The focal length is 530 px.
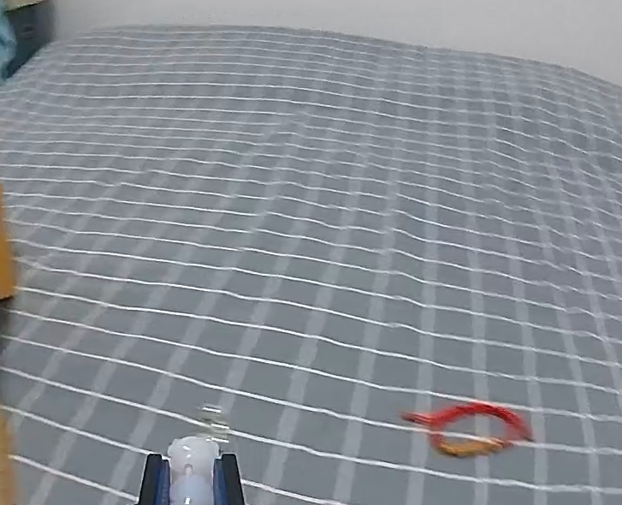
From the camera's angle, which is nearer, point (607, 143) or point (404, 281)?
point (404, 281)

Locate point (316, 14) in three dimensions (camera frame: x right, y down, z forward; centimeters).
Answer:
(3.3, -51.4, 106.0)

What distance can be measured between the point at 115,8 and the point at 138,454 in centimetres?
111.5

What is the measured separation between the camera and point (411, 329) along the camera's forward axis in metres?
0.466

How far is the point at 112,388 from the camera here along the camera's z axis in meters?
0.378

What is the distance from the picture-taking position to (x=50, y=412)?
351 mm

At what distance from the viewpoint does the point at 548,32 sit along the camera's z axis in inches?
38.46

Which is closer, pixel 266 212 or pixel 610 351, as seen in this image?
pixel 610 351

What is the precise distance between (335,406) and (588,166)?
25.98 inches

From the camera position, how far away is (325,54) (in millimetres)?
985

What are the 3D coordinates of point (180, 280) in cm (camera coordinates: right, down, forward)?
(-12.6, 2.6, 49.9)

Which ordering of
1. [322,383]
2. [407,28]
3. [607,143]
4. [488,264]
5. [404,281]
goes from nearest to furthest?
[322,383] → [404,281] → [488,264] → [607,143] → [407,28]

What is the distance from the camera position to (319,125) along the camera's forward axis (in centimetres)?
81.5

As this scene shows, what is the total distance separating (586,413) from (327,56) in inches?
31.43

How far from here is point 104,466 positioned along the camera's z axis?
12.60 inches

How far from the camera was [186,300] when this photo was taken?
475 millimetres

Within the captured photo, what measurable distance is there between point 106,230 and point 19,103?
529mm

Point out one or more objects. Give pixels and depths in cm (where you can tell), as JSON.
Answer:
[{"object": "red cord bracelet", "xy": [474, 428]}, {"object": "grey checked bedspread", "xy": [354, 231], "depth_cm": 58.8}]
